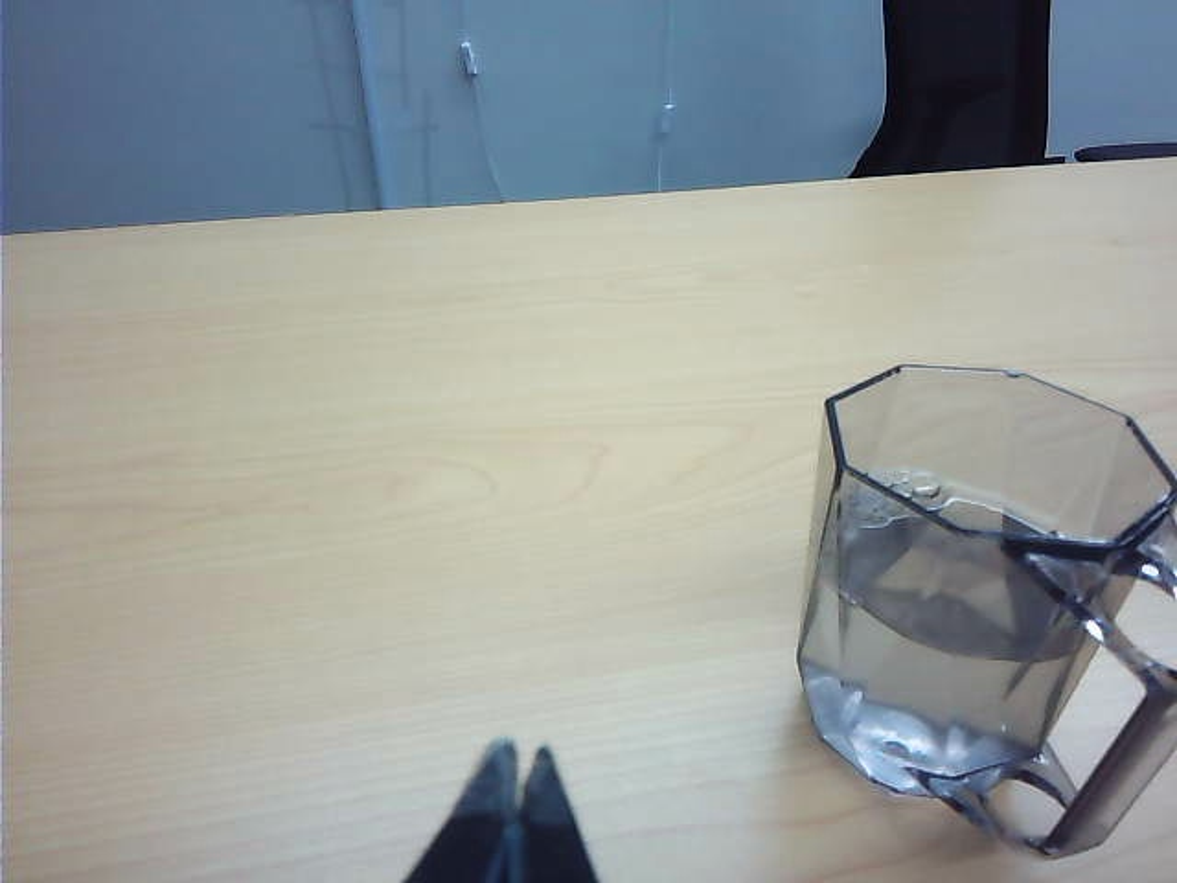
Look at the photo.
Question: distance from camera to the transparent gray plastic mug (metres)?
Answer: about 0.177 meters

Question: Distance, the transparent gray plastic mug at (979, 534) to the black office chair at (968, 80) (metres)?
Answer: about 1.435 meters

